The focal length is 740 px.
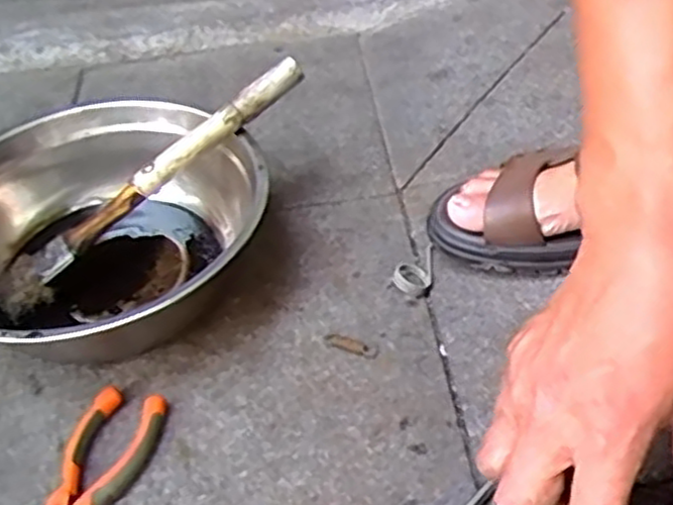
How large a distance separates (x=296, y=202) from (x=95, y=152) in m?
0.18

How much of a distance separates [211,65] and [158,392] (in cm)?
41.2

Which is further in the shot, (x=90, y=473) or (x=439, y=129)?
(x=439, y=129)

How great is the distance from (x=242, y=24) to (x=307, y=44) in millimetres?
78

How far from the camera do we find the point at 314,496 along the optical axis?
448 mm

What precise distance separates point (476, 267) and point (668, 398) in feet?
0.89

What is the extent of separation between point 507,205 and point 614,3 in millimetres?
234

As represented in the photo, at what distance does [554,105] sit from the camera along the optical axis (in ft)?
2.23

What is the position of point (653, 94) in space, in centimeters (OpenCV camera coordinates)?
(12.8, -6.4, 29.5)

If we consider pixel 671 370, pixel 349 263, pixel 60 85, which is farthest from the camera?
pixel 60 85

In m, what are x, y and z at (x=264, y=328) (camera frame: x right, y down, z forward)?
(-0.051, 0.055, 0.540)

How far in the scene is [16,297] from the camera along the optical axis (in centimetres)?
54.7

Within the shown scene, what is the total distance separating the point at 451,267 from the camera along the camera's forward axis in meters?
0.56

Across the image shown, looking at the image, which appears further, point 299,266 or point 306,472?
point 299,266

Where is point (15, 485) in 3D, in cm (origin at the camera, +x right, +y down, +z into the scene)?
(-19.7, 14.3, 47.0)

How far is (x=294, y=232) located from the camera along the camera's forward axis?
1.999 ft

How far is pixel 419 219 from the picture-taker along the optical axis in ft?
1.99

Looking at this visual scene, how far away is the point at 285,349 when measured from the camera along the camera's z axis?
52.5 cm

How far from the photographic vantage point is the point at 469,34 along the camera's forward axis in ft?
2.59

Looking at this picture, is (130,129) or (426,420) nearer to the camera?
(426,420)

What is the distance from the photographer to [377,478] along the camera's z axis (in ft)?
1.48

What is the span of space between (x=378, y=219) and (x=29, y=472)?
1.020 feet

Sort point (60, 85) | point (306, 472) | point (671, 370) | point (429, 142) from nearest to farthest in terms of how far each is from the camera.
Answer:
point (671, 370) → point (306, 472) → point (429, 142) → point (60, 85)
